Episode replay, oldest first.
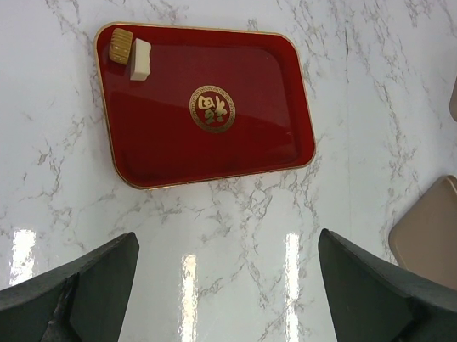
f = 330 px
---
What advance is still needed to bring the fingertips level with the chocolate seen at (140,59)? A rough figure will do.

~9 inches.

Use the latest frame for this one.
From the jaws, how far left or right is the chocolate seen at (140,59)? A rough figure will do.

3 inches left.

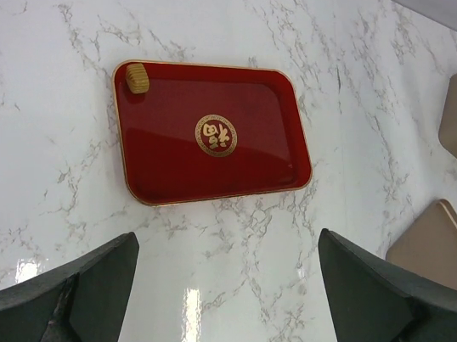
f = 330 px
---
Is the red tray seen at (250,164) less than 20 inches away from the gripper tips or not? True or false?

True.

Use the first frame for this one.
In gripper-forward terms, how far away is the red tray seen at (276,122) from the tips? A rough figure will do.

~10 inches.

